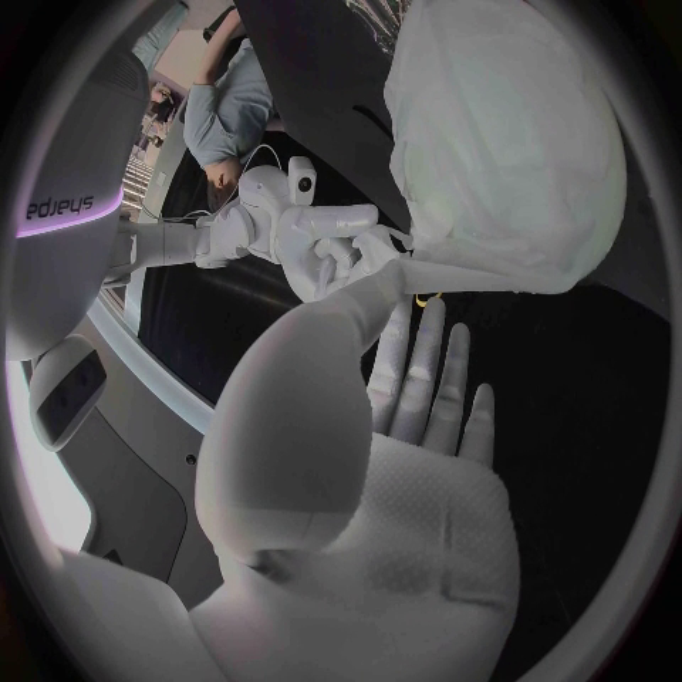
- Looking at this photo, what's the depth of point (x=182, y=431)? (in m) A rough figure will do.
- The depth is 1.02 m.
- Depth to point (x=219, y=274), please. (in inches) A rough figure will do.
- Estimated at 42 in.
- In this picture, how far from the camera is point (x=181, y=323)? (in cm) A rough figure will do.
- Roughly 111 cm.
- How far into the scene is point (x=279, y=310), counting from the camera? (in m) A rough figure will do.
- Roughly 1.14 m from the viewpoint.
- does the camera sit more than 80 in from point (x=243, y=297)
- No.
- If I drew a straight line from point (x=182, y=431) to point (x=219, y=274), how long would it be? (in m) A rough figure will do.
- I'd say 0.91 m.
